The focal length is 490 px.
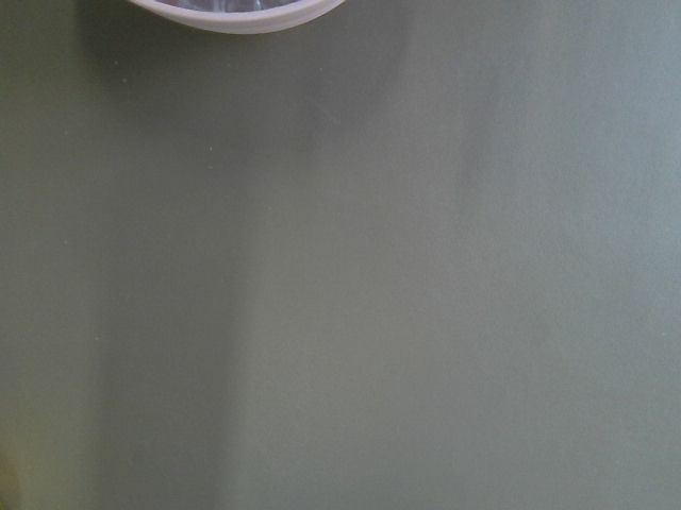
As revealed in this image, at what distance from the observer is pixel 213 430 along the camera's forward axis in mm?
326

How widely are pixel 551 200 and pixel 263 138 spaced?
0.616 feet

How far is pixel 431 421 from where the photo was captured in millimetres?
327

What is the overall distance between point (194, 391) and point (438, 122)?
23.5cm

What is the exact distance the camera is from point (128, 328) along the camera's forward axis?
1.046 feet

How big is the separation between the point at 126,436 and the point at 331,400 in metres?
0.138

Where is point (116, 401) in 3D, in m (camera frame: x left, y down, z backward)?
(0.148, 0.097, -0.323)

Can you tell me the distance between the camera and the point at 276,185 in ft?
1.025

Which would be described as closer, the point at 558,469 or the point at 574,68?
the point at 574,68

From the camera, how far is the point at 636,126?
31.2 centimetres

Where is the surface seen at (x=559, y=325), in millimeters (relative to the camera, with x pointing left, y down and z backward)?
(-142, 47, -322)

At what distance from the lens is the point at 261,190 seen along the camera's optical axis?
0.312m

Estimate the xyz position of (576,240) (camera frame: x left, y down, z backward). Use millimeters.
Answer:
(-151, -8, -318)

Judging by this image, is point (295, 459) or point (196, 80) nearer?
point (196, 80)

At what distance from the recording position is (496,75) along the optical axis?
0.308 meters

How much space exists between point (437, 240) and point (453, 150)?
0.191ft

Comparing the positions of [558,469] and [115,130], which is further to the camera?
[558,469]

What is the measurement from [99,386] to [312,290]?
0.153 m

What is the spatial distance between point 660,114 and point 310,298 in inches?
9.92

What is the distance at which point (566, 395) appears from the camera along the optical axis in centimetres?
32.6

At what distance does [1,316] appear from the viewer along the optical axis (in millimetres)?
317
